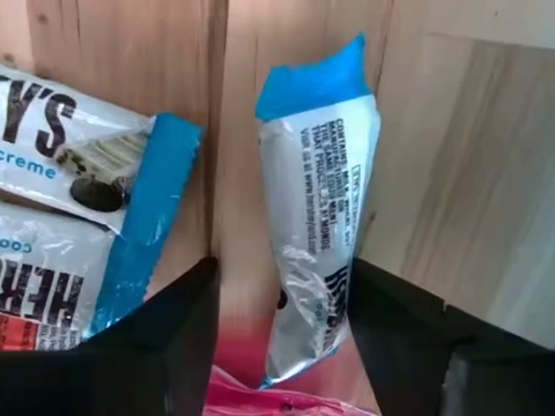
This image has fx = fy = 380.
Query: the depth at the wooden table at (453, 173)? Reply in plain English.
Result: Estimated at 99 millimetres.
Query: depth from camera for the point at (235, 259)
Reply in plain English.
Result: Roughly 105 millimetres.
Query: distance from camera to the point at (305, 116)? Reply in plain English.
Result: Close to 76 millimetres.
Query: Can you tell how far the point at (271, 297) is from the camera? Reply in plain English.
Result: 111 millimetres from the camera.
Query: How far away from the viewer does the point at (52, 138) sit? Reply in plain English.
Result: About 81 millimetres.
